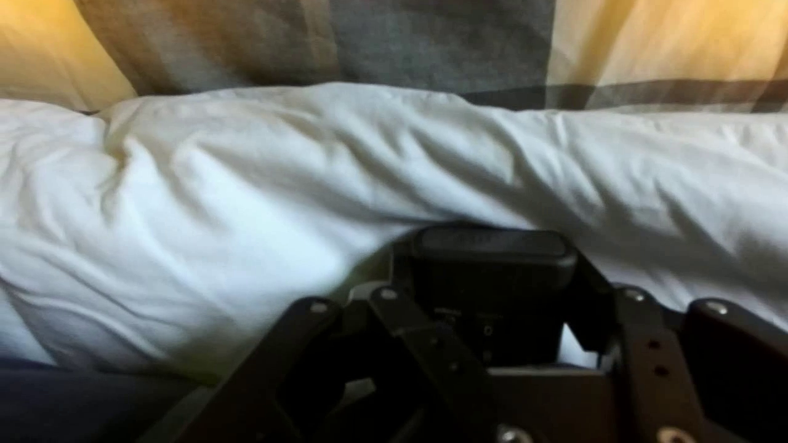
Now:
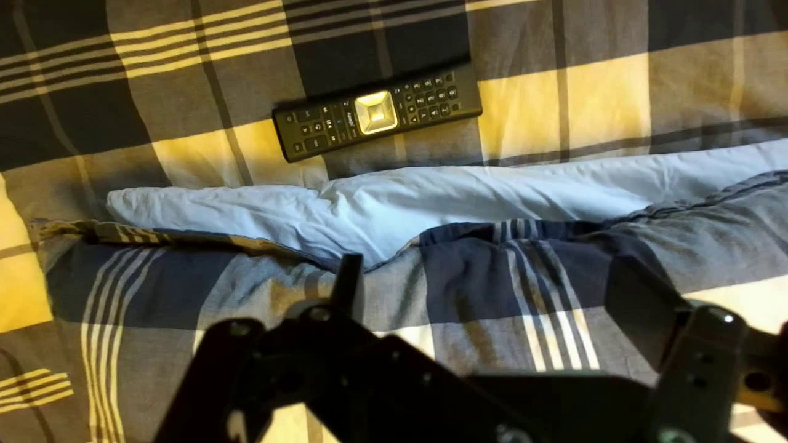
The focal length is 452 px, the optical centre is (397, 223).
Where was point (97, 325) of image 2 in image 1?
out of view
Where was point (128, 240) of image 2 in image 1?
out of view
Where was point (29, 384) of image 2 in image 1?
out of view
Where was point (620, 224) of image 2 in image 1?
out of view
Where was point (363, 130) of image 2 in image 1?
out of view
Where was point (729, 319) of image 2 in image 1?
on the gripper
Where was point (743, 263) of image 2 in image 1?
out of view
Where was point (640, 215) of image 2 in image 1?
out of view
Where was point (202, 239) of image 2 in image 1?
out of view
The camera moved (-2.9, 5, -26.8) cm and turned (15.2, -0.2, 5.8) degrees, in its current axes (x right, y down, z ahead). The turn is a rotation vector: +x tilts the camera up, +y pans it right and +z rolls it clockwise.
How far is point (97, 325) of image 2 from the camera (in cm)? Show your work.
Match in image 1: out of view, so can't triangulate
Depth ≈ 29.8 cm
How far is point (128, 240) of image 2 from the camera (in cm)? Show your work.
Match in image 1: out of view, so can't triangulate
Depth ≈ 34.9 cm
